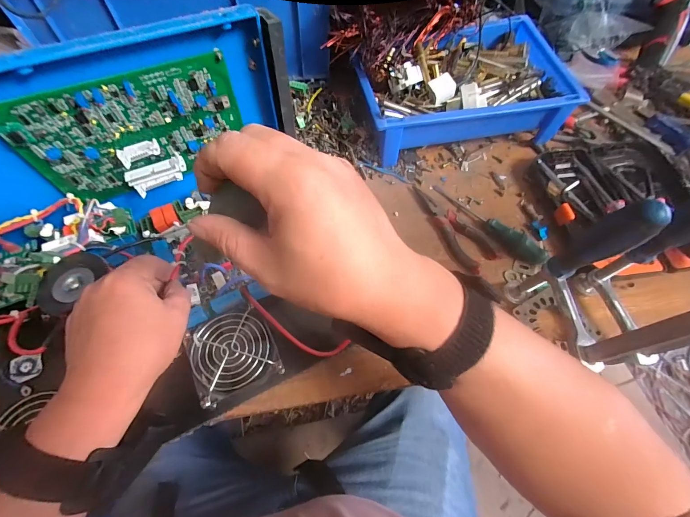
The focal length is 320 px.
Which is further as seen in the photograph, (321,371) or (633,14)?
(633,14)

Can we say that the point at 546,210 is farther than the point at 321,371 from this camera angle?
Yes

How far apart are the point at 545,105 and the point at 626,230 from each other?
0.939 ft

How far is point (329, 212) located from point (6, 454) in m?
0.237

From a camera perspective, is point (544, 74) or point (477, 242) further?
point (544, 74)

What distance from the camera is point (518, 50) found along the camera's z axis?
500 millimetres

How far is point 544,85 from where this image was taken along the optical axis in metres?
0.501

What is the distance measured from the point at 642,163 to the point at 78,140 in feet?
2.433

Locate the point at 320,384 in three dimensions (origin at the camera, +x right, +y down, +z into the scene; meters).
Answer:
(-0.027, 0.140, 0.352)

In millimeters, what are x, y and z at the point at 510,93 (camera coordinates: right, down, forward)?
(244, -244, 469)

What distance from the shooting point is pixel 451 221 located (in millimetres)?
446

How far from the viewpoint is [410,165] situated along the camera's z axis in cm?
51.2

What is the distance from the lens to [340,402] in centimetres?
101.8

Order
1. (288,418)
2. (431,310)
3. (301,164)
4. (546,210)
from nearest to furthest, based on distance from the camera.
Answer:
(301,164), (431,310), (546,210), (288,418)

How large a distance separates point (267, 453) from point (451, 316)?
1036mm

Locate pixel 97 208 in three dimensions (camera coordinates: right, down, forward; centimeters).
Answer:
(-26.8, -5.4, 34.1)

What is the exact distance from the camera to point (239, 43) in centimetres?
31.2

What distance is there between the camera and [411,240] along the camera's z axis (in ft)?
1.492

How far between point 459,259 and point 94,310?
1.279 ft

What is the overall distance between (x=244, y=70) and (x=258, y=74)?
0.051 ft

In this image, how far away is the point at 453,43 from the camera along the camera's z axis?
20.23 inches

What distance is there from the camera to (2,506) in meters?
0.184

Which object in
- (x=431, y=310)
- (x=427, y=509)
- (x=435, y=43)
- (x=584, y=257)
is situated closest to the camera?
(x=431, y=310)
